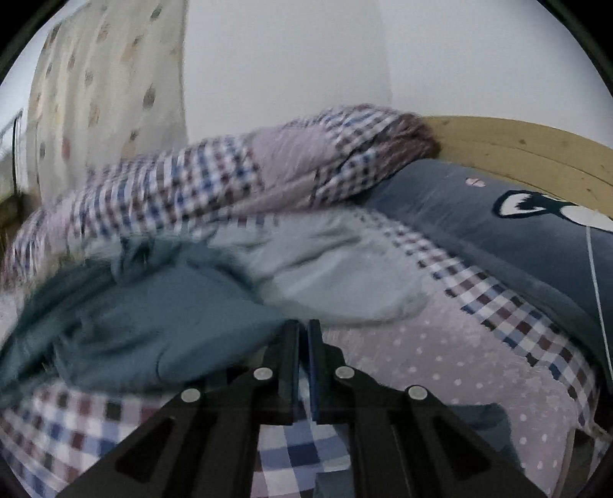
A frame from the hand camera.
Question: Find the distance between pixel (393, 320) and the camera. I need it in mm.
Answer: Depth: 292 mm.

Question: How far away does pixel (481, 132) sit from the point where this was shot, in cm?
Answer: Looks like 52.0 cm.

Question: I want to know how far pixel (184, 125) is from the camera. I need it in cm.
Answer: I'd estimate 85.5 cm.

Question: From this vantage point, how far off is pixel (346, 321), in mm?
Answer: About 289 mm from the camera.

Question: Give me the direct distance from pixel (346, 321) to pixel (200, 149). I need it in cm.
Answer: The distance is about 65.9 cm.

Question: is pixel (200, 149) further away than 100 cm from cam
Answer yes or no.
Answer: no

